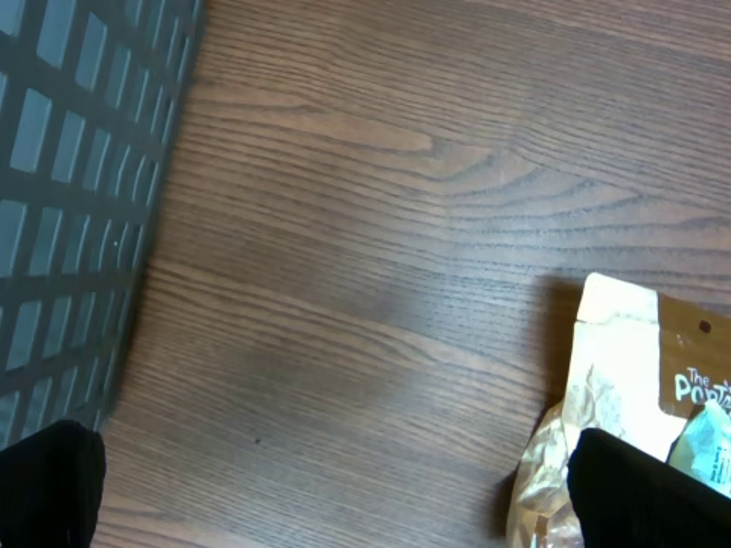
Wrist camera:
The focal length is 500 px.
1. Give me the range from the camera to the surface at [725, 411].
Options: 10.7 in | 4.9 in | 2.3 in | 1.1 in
10.7 in
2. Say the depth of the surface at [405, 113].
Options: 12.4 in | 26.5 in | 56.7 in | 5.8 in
12.4 in
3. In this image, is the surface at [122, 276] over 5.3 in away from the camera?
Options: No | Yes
Yes
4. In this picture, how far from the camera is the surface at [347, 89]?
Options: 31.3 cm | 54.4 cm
31.3 cm
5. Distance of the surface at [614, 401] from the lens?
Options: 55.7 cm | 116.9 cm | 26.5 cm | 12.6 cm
26.5 cm
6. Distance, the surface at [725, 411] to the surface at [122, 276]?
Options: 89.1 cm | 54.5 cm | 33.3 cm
33.3 cm
